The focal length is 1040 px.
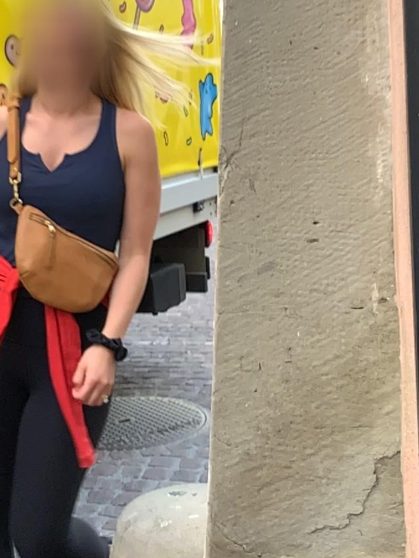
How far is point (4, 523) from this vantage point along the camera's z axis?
86.5 inches

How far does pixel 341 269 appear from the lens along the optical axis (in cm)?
116

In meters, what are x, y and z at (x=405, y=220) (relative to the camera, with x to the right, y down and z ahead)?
(0.20, -0.06, 1.09)

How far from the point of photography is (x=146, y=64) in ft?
7.10

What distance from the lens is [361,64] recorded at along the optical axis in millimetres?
1142

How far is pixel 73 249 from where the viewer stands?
2046 mm

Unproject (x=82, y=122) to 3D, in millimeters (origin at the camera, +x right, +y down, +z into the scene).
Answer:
(-259, -319, 2109)

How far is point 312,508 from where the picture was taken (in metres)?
1.18

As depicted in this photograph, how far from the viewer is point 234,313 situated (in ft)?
3.82

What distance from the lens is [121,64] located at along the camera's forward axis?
2119 mm

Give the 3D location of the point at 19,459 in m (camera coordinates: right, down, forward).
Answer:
(-0.39, 0.36, 2.14)

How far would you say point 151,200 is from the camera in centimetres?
219
